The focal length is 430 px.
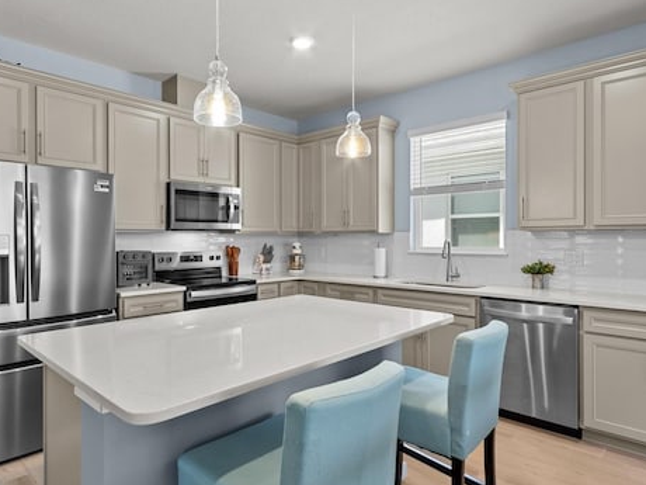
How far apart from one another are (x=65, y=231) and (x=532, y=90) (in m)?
3.41

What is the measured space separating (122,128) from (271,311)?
217 cm

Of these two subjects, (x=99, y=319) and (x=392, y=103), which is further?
(x=392, y=103)

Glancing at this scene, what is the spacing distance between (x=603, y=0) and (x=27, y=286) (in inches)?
153

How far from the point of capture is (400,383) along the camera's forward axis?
1.20 m

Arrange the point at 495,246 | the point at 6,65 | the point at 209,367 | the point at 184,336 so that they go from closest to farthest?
the point at 209,367
the point at 184,336
the point at 6,65
the point at 495,246

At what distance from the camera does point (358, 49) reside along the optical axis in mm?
3335

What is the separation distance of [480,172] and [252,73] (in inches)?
86.5

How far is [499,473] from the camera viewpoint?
251cm

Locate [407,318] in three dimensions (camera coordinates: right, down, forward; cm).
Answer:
(39, 35, 206)

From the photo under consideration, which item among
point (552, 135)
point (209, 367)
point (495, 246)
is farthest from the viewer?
point (495, 246)

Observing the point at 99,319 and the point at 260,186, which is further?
the point at 260,186

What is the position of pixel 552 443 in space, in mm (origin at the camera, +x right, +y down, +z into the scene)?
(1435, 1262, 2861)

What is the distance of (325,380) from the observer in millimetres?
1986

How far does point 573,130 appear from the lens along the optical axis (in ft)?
10.2

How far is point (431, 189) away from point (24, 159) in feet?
11.0

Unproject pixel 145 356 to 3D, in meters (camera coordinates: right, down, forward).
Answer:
(-0.57, 0.36, 1.36)

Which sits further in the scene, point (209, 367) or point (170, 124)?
point (170, 124)

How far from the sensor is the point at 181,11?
8.90 feet

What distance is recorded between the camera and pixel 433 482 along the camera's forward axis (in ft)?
7.72

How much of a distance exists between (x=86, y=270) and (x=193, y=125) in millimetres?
1683

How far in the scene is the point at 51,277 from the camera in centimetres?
261

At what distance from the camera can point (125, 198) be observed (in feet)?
11.1
